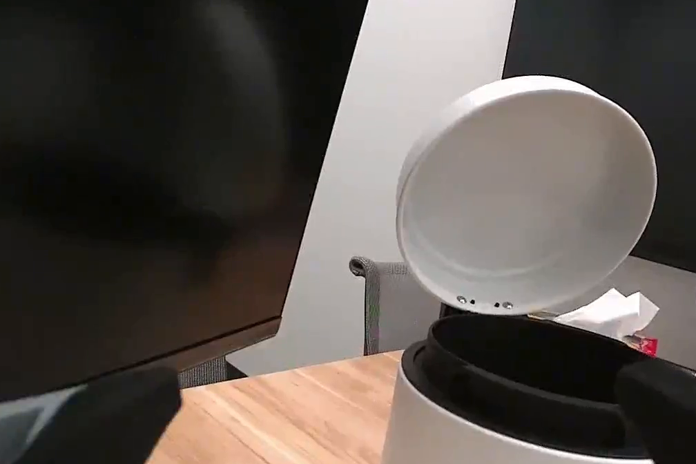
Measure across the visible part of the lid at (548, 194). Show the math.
Physical span ≈ 17.4 cm
Endpoints: (397, 194), (654, 194)
Span in the image = 654 − 397 = 257 px
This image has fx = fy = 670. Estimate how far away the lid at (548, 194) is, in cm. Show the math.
Depth = focal length × physical span / span in the image = 670 × 17.4 / 257 = 45.4 cm
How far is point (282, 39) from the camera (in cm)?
33.9
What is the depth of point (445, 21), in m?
1.894
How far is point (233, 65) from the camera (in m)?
0.308
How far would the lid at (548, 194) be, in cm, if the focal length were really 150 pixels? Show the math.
Depth = focal length × physical span / span in the image = 150 × 17.4 / 257 = 10.2 cm
